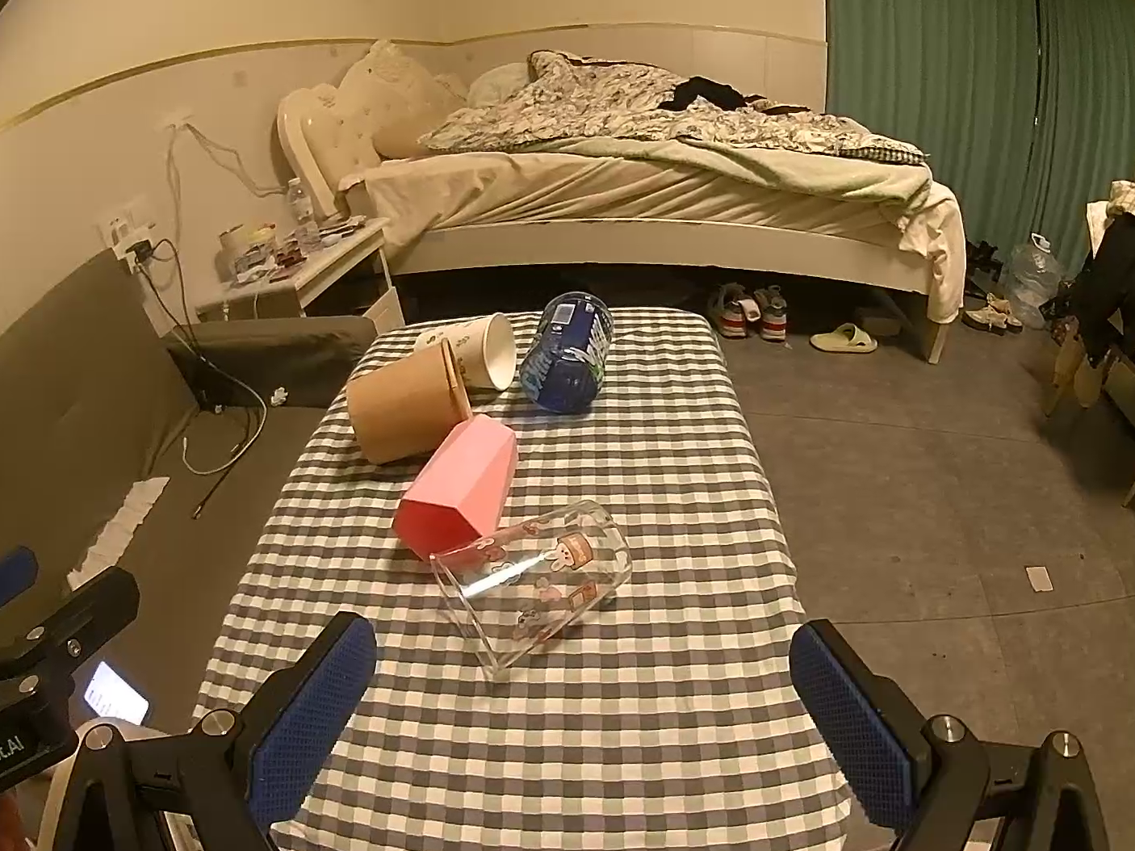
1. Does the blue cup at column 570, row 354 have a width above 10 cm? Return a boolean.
False
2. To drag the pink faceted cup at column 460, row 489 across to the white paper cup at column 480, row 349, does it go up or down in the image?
up
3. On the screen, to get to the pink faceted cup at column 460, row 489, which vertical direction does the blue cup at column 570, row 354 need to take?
down
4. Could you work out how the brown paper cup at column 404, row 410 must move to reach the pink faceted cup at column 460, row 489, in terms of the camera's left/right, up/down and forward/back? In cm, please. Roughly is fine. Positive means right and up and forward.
(6, -6, -6)
